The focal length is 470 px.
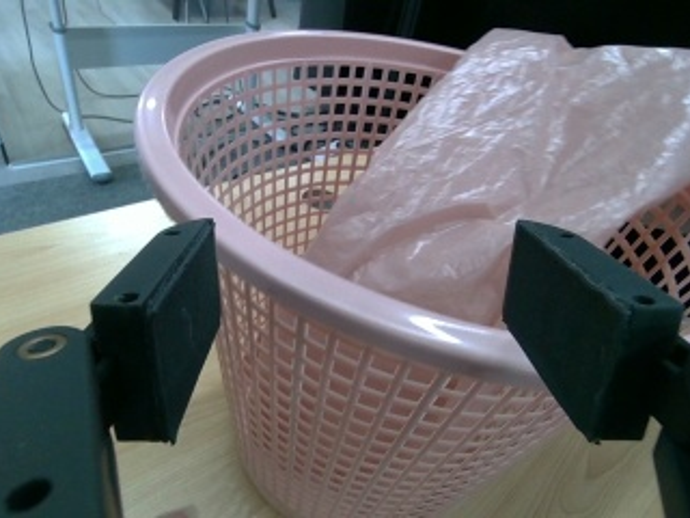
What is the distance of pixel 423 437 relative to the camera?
0.569ft

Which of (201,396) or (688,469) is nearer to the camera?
(688,469)

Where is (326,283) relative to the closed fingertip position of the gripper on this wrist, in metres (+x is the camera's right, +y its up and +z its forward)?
(-0.007, -0.011, 0.012)

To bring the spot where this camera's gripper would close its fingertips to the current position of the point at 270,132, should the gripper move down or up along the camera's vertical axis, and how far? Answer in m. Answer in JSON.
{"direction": "up", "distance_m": 0.079}

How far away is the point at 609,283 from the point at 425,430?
110mm

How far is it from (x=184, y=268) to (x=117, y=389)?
0.075 feet

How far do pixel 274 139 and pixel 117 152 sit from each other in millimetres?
1680

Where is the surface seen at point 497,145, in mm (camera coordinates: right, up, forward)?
(79, 59, 245)

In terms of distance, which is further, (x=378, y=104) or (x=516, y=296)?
(x=378, y=104)

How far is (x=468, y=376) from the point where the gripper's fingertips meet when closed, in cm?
4.6

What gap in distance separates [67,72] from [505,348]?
194.1 cm

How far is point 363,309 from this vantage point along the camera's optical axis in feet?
0.385

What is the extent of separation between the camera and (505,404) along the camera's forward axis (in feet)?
0.513

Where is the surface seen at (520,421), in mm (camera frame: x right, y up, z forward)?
(64, -59, 171)

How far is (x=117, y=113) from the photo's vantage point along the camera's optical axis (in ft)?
6.491

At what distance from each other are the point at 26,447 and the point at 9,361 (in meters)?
0.019

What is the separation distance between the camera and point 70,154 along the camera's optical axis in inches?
66.03

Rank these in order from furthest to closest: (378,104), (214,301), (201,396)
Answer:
1. (201,396)
2. (378,104)
3. (214,301)

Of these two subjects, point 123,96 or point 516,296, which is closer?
point 516,296

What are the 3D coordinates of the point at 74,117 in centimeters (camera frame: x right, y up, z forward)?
(-101.8, 53.2, 172.5)

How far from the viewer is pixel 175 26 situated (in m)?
1.793

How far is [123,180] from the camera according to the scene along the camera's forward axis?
163.2 cm

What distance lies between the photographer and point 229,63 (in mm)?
247

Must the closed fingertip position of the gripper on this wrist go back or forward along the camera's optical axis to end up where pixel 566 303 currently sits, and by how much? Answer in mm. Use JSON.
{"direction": "back", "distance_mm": 20}

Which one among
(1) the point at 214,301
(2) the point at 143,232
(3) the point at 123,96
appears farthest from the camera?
(3) the point at 123,96

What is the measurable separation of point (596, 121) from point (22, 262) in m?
0.488

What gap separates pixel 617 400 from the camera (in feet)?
0.254
